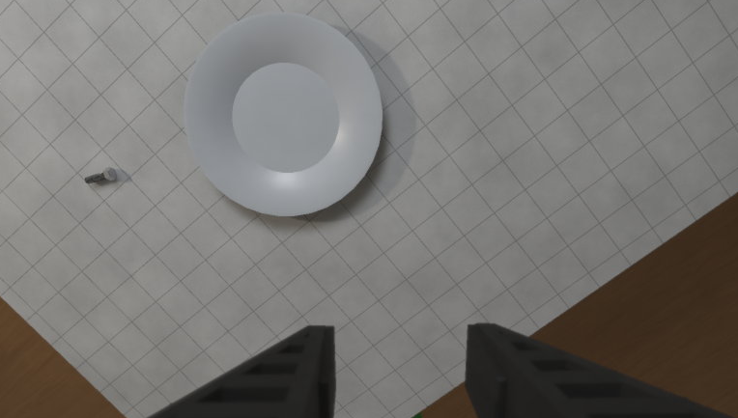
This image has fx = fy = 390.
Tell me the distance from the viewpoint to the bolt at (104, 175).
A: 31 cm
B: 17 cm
A
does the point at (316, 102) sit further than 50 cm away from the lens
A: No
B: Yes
A
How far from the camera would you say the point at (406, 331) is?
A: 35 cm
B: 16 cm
A
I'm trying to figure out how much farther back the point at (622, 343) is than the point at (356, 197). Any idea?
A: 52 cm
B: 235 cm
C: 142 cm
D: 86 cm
D
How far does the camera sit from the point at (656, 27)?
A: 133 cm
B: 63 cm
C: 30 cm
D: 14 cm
C
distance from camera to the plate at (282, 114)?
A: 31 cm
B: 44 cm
A
